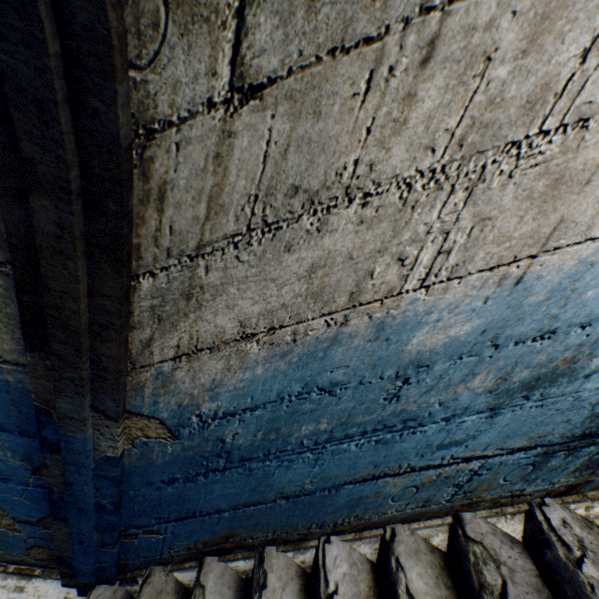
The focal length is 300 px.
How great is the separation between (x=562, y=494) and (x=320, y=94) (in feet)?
5.69

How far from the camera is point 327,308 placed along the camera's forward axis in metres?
0.82

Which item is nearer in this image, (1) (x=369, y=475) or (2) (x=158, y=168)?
(2) (x=158, y=168)

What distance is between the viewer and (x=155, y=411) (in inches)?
39.7

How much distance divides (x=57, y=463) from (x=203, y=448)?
1.70 feet

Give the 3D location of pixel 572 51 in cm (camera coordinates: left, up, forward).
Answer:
(-51, 46, 56)

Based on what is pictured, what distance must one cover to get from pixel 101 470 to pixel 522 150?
159 centimetres

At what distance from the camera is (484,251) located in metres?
0.75

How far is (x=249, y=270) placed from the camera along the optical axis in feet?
2.53

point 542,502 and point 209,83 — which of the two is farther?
point 542,502

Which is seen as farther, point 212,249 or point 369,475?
point 369,475

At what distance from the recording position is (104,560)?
142cm

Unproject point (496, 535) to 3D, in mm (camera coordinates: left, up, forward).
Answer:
(-815, -978, 1239)

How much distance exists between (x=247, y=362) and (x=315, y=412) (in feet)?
0.99

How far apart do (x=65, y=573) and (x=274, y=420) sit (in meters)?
1.50

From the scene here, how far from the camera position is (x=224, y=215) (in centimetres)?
70

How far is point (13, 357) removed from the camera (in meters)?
0.90

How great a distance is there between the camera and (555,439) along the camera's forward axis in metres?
1.08

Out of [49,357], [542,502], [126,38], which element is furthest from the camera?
[542,502]

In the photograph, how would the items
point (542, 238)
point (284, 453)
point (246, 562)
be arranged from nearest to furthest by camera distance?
point (542, 238)
point (284, 453)
point (246, 562)

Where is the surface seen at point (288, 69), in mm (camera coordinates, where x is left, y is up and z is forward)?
(20, 430, 560)

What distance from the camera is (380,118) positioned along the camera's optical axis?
0.61 meters

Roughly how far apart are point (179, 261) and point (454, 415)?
1002mm
